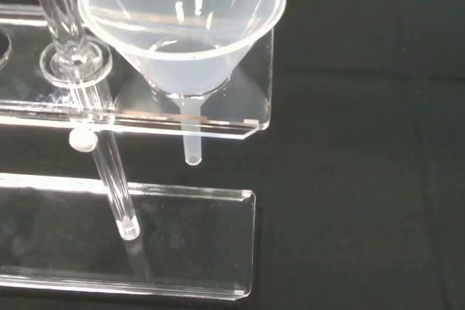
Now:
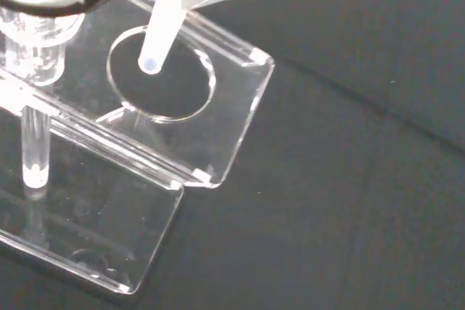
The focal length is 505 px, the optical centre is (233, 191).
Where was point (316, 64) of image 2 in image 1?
[326, 62]
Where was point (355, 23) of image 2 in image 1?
[349, 15]
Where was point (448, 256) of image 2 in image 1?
out of view
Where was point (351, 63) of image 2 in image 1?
[360, 48]
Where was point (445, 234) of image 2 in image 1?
out of view
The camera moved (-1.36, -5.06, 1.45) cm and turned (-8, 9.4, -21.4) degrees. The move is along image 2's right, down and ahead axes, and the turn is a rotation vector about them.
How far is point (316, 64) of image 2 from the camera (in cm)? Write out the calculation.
In image 1: (326, 62)
Lens distortion: small
Corrected for the turn = (326, 62) rotated by (8, -9.4, 21.4) degrees = (300, 18)
Parallax in y = 18 - 64 = -46 px
Pixels from centre = 18 - 191 = -173 px
Depth = (focal length × move down - pixels from centre × move ahead) / parallax = (505 × (-5.06) - (-173) × 1.45) / (-46) = (-2555.3 - (-250.85)) / (-46) = -2304.45 / (-46) = 50.1 cm
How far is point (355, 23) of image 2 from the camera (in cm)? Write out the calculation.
In image 1: (349, 15)
Lens distortion: small
Corrected for the turn = (349, 15) rotated by (8, -9.4, 21.4) degrees = (340, -18)
Parallax in y = -18 - 23 = -41 px
Pixels from centre = -18 - 191 = -209 px
Depth = (focal length × move down - pixels from centre × move ahead) / parallax = (505 × (-5.06) - (-209) × 1.45) / (-41) = (-2555.3 - (-303.05)) / (-41) = -2252.25 / (-41) = 54.9 cm
